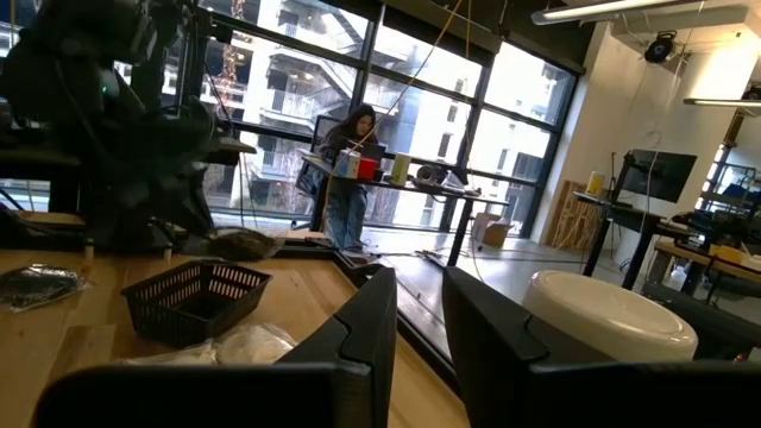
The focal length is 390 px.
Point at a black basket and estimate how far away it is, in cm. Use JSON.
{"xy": [188, 302], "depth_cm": 52.1}
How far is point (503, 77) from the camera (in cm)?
427.8
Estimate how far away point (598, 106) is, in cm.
458.2
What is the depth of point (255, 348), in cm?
42.8
